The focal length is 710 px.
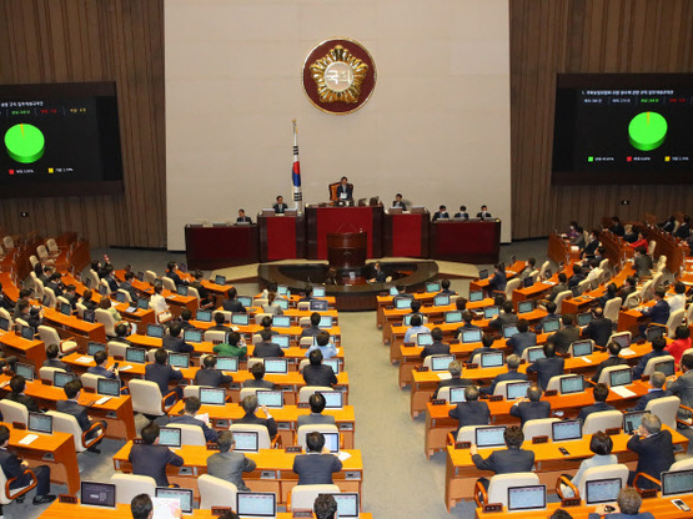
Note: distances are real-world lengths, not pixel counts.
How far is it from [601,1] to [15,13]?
17716 mm

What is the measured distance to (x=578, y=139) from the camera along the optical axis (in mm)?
22084

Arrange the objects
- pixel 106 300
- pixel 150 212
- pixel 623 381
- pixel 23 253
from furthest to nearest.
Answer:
pixel 150 212
pixel 23 253
pixel 106 300
pixel 623 381

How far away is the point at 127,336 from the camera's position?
12.2m

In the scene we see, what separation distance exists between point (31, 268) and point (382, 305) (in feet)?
34.4

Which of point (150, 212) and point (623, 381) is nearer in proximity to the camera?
point (623, 381)

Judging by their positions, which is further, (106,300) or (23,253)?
(23,253)

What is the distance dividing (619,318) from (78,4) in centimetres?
1770

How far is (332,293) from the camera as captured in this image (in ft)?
53.4

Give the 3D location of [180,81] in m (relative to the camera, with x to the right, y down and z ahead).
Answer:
(-4.90, -5.25, 20.84)

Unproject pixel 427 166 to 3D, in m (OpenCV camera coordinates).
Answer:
(2.49, -2.86, 21.84)

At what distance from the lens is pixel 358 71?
20.9 m

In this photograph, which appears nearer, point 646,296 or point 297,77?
point 646,296

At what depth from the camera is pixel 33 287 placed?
719 inches

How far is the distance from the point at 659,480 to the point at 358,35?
16311 millimetres

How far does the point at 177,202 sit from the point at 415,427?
1358 centimetres

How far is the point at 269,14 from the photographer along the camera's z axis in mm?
20573

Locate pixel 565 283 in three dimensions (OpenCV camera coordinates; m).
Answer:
(4.45, 0.50, 14.53)

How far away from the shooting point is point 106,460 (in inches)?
373

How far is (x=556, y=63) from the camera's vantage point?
22040mm

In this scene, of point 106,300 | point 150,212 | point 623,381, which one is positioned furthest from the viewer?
point 150,212

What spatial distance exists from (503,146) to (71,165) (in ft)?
43.6

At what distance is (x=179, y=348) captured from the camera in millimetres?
11080
